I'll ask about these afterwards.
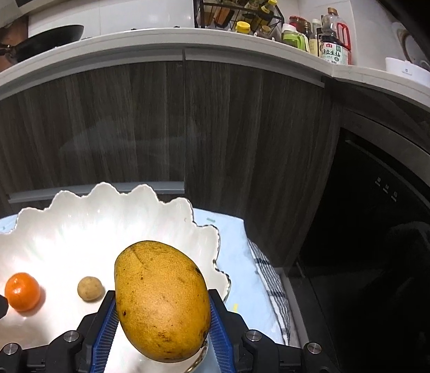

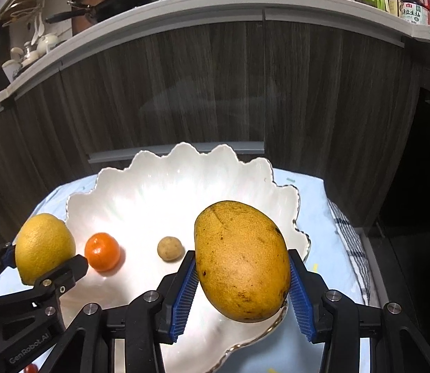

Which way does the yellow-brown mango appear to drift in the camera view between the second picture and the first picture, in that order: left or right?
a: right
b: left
b
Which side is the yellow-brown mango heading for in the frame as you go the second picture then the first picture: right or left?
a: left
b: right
a
